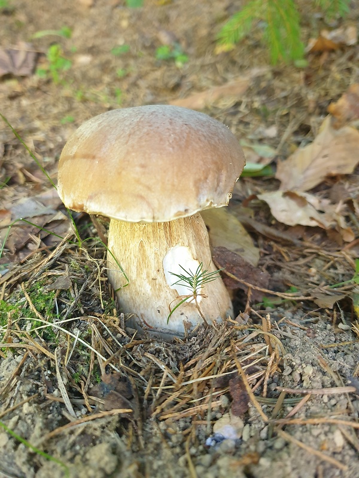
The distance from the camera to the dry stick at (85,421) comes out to 0.200m.
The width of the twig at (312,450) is 0.002m.
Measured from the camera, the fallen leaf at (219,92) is 0.449m away.
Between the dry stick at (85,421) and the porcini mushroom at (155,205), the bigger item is the porcini mushroom.
